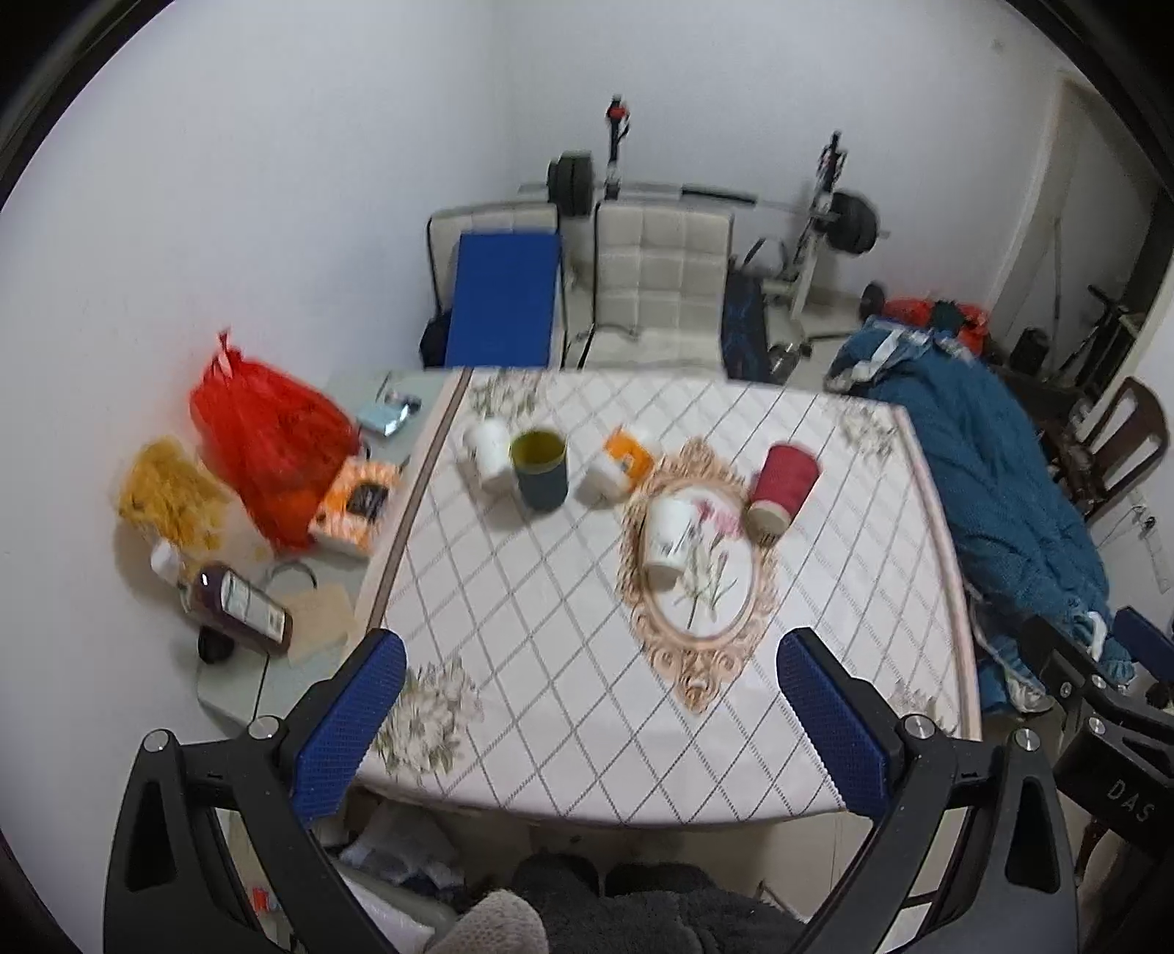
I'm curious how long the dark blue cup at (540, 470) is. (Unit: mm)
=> 119 mm.
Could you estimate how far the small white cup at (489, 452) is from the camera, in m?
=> 0.622 m.
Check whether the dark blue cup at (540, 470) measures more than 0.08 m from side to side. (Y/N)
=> N.
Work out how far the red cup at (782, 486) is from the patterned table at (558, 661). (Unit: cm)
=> 36.9 cm.
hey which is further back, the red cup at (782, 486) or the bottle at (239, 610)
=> The red cup.
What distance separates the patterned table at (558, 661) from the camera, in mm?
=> 512 mm.
